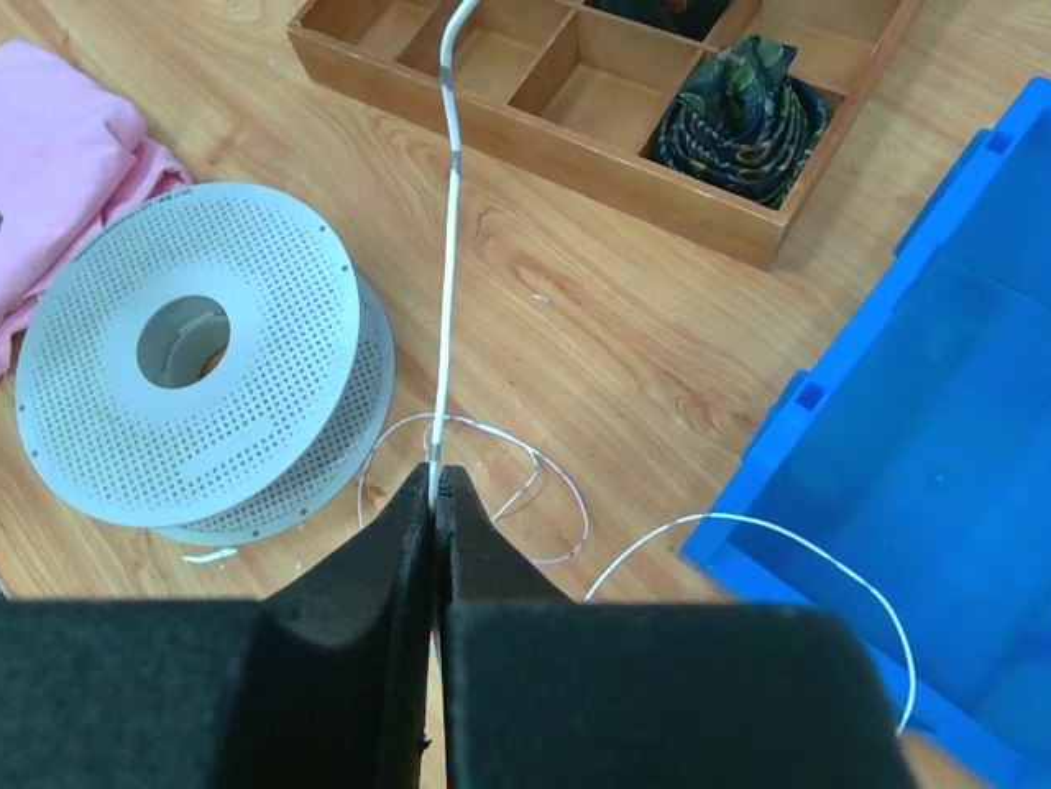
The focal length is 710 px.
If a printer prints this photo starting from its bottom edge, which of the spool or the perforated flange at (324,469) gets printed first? The perforated flange
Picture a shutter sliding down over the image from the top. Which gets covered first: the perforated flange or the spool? The spool
